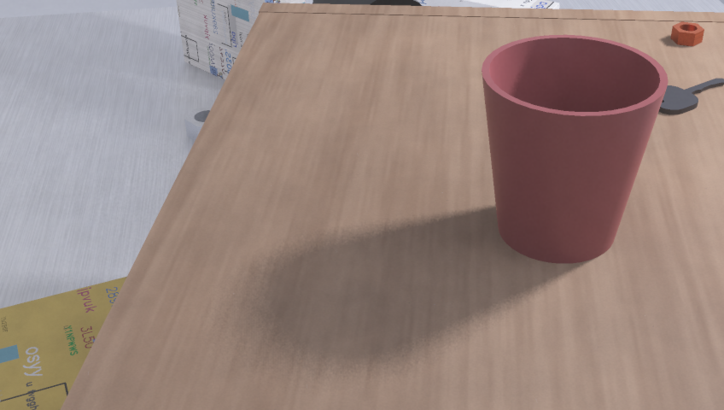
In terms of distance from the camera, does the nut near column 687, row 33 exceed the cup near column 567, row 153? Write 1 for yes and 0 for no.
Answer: 1
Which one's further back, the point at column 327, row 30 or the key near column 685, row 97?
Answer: The point at column 327, row 30 is farther.
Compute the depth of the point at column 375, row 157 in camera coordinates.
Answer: The point at column 375, row 157 sits about 48 cm away.
